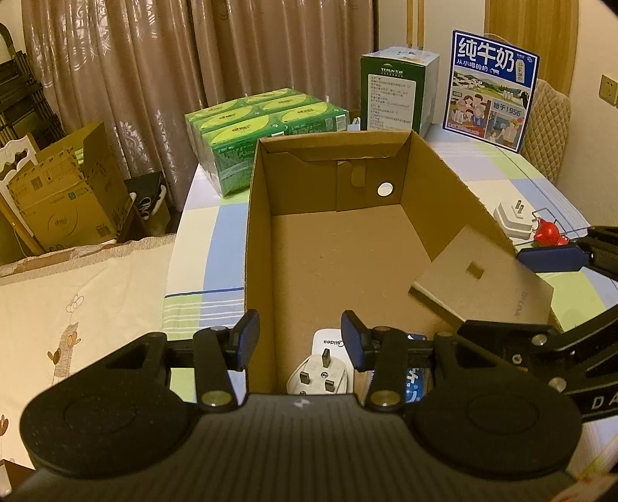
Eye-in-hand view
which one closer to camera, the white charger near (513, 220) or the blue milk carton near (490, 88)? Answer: The white charger.
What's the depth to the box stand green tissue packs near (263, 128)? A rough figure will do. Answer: 45 cm.
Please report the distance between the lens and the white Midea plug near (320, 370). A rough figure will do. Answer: 24 cm.
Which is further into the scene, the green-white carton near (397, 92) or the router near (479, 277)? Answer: The green-white carton.
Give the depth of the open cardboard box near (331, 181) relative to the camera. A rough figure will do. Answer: 40 cm.
